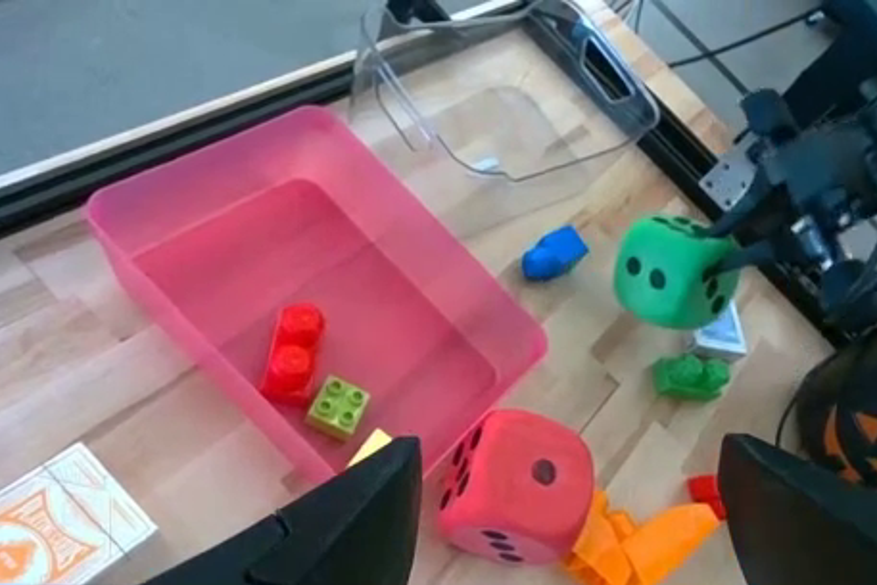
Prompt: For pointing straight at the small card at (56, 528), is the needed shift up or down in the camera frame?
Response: down

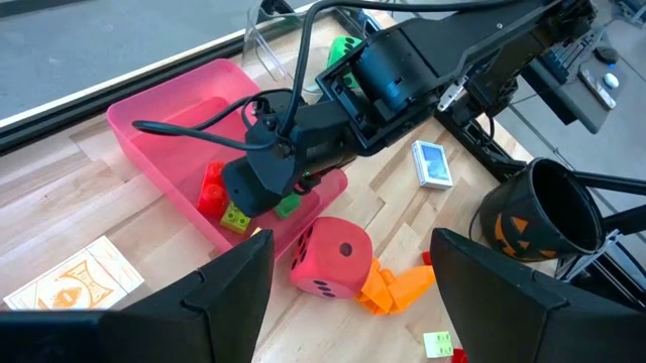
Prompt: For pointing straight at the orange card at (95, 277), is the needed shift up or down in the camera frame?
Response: down

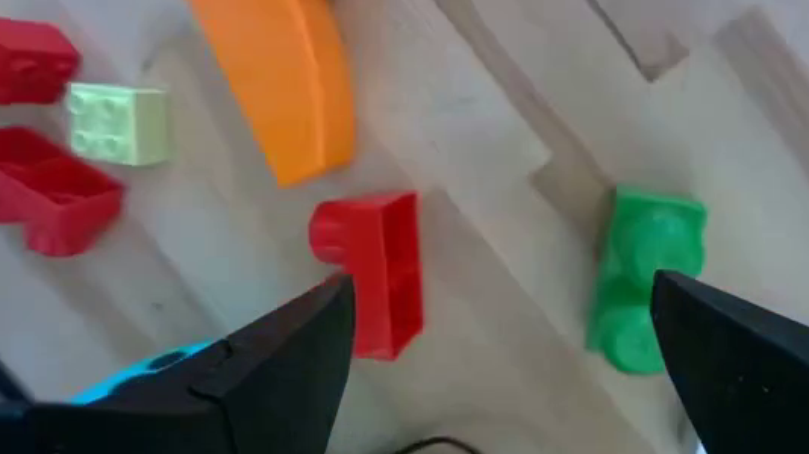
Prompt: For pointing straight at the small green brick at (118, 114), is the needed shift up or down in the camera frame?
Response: up

